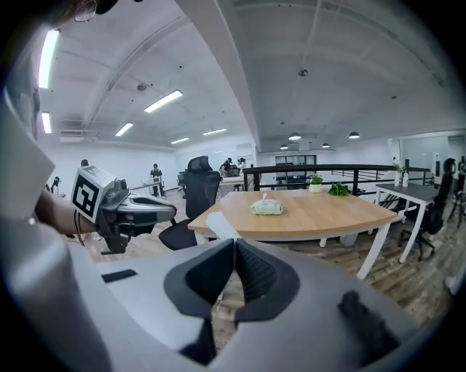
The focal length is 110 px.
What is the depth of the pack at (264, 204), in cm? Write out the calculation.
Real size ≈ 15.1 cm
Edge pixels: (253, 204), (281, 204)
Apparent size = 281 - 253 = 28 px
Distance from the camera = focal length × real size / apparent size = 110 × 15.1 / 28 = 59.3 cm
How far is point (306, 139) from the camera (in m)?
5.375
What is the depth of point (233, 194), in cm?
114.1
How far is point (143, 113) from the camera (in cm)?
317.2
